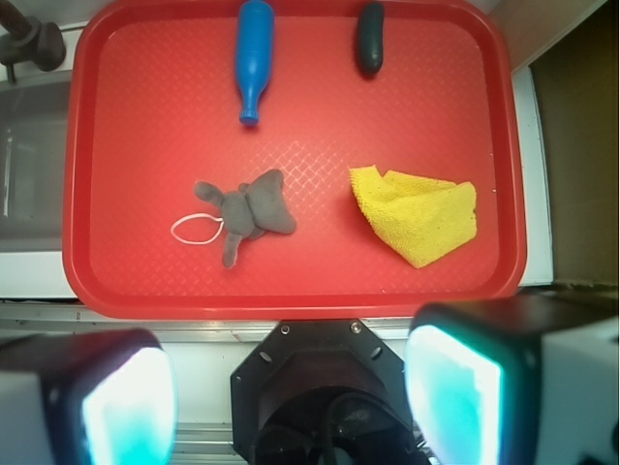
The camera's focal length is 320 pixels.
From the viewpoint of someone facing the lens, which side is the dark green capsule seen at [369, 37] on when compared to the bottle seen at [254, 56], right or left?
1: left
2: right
1
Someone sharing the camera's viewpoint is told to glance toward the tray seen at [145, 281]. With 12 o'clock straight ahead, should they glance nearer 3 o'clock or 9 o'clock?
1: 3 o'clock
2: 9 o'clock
2
